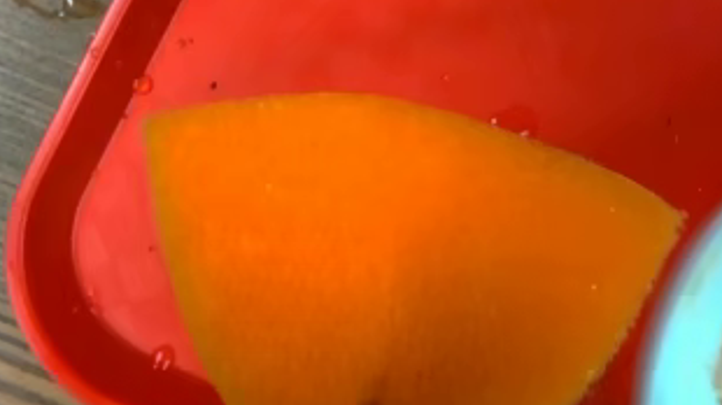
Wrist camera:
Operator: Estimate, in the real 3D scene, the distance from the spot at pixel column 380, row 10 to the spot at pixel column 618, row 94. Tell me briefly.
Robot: Around 0.080 m.
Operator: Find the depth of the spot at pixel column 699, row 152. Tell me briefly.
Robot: Somewhere near 0.245 m.
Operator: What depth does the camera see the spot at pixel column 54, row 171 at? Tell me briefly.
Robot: Close to 0.195 m.
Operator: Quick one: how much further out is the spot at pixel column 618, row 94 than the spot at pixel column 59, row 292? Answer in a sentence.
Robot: The spot at pixel column 618, row 94 sits 0.032 m further back.
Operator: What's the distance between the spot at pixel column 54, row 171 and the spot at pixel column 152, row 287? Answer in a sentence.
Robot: The distance is about 0.042 m.
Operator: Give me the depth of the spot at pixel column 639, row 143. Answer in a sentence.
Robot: It's 0.240 m away.
